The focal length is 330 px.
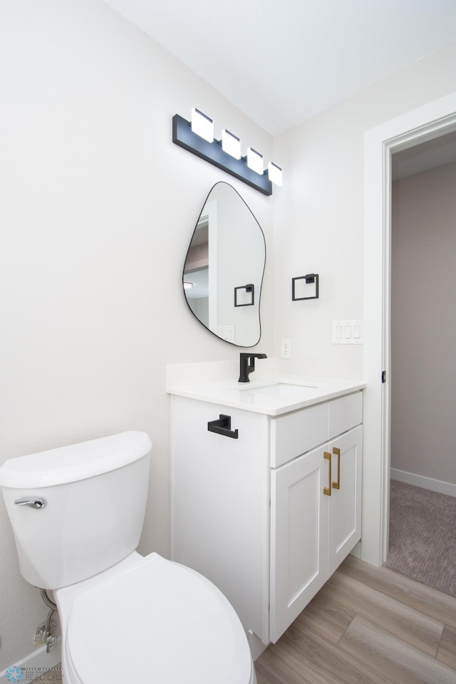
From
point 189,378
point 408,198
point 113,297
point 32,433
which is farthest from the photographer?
point 408,198

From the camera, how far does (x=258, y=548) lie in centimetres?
106

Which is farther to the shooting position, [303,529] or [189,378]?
[189,378]

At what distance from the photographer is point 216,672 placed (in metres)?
0.65

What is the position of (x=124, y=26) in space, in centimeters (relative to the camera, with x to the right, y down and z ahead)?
(-41, -125, 130)

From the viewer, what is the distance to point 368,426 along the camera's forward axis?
5.30 ft

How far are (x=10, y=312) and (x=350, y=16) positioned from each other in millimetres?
1703

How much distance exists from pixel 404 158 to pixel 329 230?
103 cm

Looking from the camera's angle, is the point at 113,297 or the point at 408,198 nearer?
the point at 113,297

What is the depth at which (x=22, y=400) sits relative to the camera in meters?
1.04

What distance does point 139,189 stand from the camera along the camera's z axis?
1340 millimetres

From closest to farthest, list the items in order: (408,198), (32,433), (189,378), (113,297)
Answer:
(32,433) → (113,297) → (189,378) → (408,198)

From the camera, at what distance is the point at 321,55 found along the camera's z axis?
1479mm

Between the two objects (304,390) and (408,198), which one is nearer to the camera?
(304,390)

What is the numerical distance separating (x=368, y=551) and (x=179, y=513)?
3.20 feet

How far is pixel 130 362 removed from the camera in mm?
1304

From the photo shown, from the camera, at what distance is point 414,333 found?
8.18 feet

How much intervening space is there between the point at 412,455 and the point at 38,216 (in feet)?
9.19

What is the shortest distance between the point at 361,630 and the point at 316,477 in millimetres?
582

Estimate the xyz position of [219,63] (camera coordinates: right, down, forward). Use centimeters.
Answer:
(-4, -128, 151)

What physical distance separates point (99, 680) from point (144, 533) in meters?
0.74

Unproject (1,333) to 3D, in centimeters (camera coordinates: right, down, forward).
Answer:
(-69, -3, 99)

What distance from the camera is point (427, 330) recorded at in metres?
2.42
